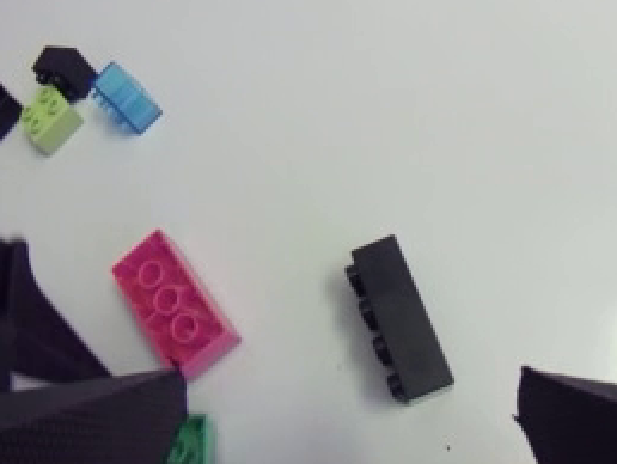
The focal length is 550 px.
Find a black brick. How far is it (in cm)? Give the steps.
Location: (402, 321)
Edge pixels: (368, 245), (425, 395)
Apparent span = sqrt((425 - 368)**2 + (395 - 245)**2) = 160 px
Actual span ~ 6.2 cm
Depth = focal length * actual span / apparent span = 550 * 6.2 / 160 = 21.3 cm
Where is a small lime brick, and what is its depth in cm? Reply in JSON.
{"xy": [49, 125], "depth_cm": 28.6}
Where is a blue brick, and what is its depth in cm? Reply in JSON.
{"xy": [130, 96], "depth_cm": 27.2}
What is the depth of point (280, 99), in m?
0.28
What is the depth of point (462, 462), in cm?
21.0
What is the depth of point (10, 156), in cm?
30.6
